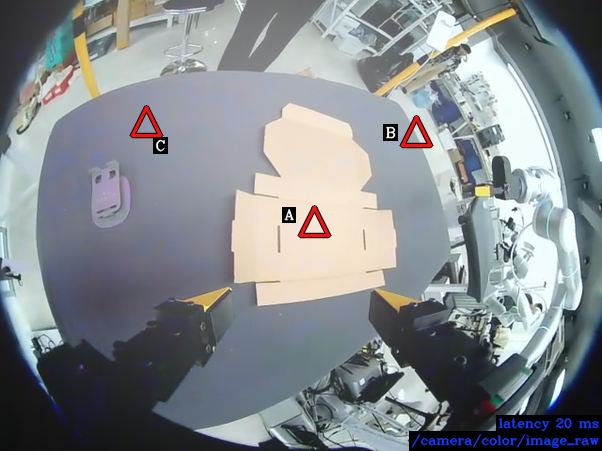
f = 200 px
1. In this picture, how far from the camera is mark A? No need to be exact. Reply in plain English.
That's 359 mm.
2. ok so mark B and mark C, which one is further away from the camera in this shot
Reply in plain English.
Mark B is further away.
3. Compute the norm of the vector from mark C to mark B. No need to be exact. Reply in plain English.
I get 3134 mm.
